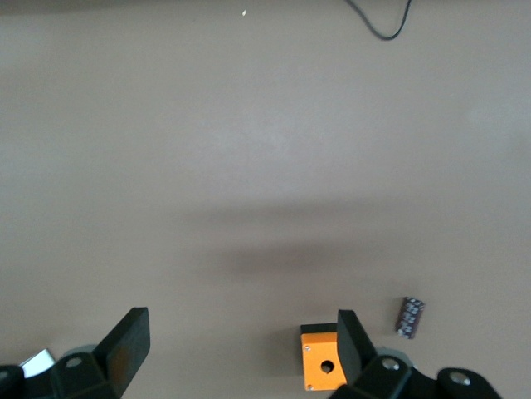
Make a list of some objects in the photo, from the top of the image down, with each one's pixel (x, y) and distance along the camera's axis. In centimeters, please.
white object: [42, 361], 55.5 cm
orange box: [323, 370], 49.6 cm

